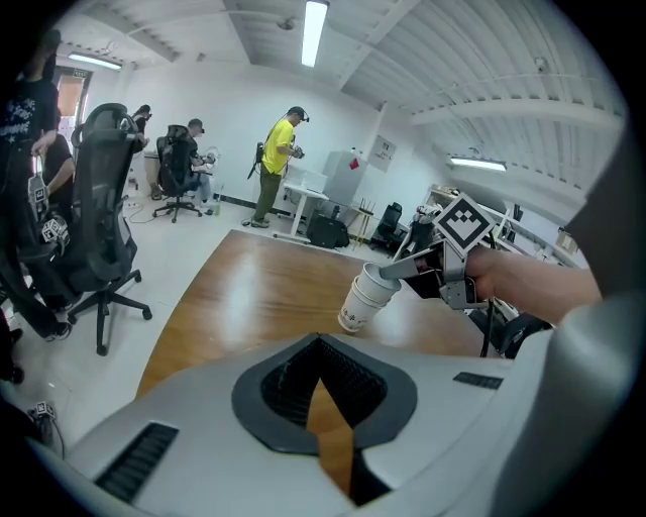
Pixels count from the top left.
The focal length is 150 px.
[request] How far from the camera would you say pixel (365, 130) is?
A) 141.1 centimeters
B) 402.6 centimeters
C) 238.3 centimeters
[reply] C)
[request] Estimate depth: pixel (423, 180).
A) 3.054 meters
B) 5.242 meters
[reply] A)
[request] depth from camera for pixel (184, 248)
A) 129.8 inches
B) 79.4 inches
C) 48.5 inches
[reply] C)
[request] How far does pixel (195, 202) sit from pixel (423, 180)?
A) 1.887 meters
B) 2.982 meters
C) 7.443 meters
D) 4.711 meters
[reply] D)
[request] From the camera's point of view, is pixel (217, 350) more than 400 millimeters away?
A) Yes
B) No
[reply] B)
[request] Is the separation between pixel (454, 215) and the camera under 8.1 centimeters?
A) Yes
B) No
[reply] B)
